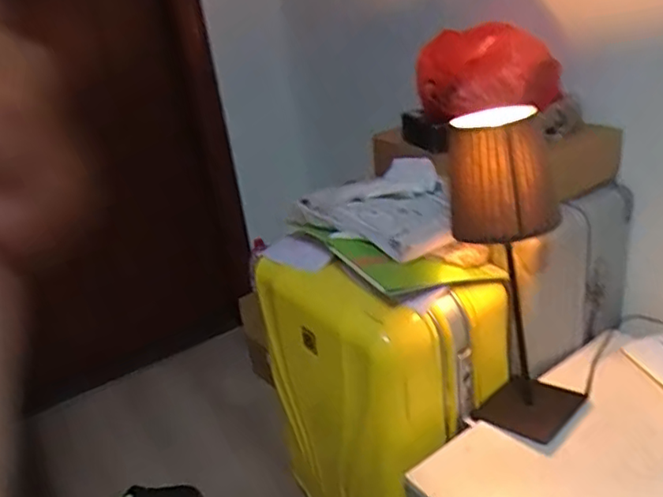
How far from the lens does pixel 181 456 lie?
1427 mm

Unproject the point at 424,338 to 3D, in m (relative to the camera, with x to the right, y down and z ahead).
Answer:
(0.130, 0.127, 0.844)

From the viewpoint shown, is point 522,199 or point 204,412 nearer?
point 522,199

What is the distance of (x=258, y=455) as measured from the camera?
141.4cm

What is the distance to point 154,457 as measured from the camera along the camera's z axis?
1.429 m

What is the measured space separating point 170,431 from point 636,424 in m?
1.064

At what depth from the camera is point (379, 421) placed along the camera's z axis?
913mm

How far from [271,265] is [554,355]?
50.9cm

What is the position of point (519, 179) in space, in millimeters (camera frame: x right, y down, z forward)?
(233, -85, 742)

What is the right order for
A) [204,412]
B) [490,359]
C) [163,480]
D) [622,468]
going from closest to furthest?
[622,468]
[490,359]
[163,480]
[204,412]

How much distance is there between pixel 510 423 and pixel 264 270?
1.578ft

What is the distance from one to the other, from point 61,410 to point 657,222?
4.924 ft

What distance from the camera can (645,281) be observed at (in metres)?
1.001

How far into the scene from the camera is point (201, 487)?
4.515ft

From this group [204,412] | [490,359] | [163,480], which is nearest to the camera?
[490,359]

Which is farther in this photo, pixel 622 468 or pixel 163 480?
pixel 163 480

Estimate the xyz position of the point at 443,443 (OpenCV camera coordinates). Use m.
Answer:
(0.169, 0.293, 0.901)

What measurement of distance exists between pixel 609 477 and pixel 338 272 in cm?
49.4

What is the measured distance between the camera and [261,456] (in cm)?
141.0

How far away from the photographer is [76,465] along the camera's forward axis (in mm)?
1419

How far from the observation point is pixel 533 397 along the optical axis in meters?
0.923

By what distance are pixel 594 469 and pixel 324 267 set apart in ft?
1.645

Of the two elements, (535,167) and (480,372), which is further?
(480,372)
